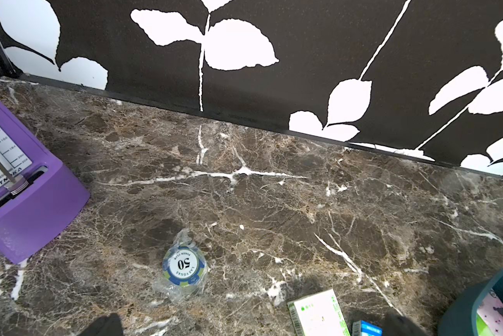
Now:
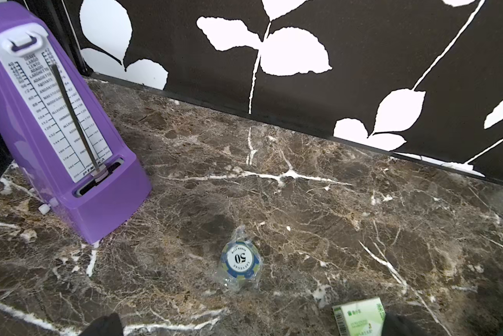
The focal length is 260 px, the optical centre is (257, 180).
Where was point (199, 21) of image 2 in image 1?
[134, 14]
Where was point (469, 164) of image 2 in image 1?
[419, 150]
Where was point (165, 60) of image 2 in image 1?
[102, 57]
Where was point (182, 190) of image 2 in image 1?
[125, 195]
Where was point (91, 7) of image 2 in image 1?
[7, 0]
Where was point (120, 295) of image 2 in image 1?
[52, 317]
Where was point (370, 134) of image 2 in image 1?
[325, 125]
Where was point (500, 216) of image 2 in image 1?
[448, 198]
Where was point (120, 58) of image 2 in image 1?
[51, 57]
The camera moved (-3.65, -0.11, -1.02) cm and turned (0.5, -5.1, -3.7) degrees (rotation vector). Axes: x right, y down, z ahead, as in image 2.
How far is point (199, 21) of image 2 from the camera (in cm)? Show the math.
Match in image 1: (134, 14)
Lens distortion: small, but non-square pixels can throw off triangulation
Estimated depth ~ 36.2 cm
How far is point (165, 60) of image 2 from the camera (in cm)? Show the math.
Match in image 1: (102, 57)
Lens distortion: small, but non-square pixels can throw off triangulation
Estimated depth ~ 41.7 cm
